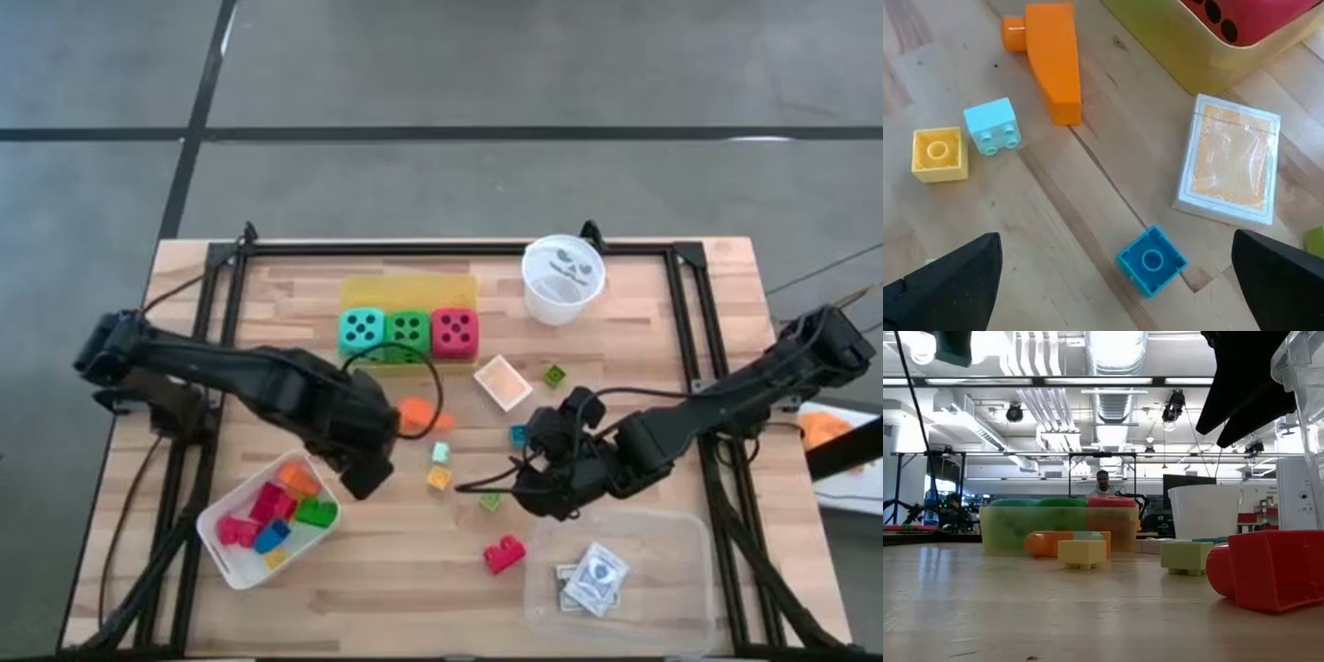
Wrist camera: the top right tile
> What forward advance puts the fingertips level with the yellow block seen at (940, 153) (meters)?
about 0.137 meters
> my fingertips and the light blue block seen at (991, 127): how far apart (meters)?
about 0.157 meters
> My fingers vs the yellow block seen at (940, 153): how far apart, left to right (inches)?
left: 4.5 inches
